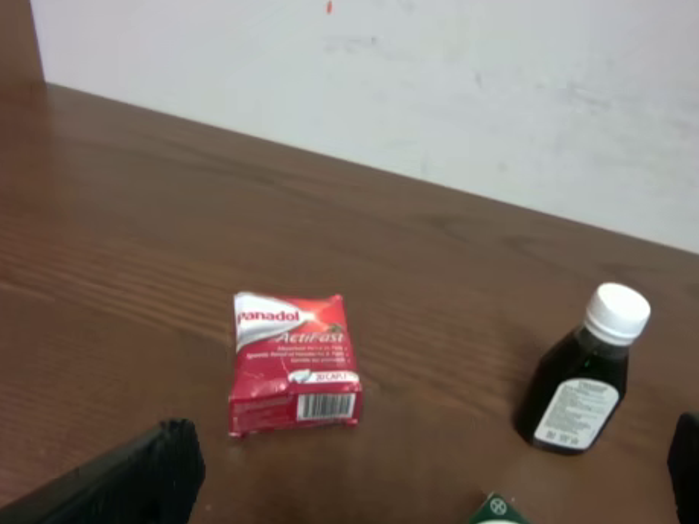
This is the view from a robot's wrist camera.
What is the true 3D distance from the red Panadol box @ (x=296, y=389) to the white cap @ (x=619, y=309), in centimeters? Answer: 17.5
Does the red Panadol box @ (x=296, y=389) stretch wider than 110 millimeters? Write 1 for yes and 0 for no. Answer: 0
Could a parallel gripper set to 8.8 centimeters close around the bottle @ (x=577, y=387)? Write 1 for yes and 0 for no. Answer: 1
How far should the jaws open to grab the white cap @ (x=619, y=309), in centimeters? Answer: 2.9
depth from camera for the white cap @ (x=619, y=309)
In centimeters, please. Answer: 25.5
